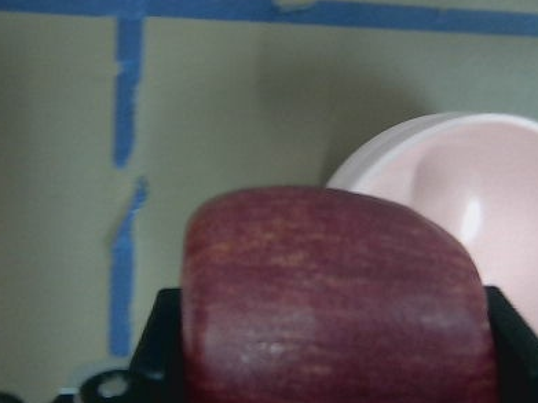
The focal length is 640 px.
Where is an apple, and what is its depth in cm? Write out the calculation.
Position in the image: (340, 347)
Edges: (183, 341), (491, 341)
Span in pixels = 491 - 183 = 308 px
Real span ~ 6.1 cm
Depth = focal length * real span / span in pixels = 640 * 6.1 / 308 = 12.7 cm
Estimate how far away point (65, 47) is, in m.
0.237
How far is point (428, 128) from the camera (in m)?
0.238
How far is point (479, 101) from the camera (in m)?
0.288
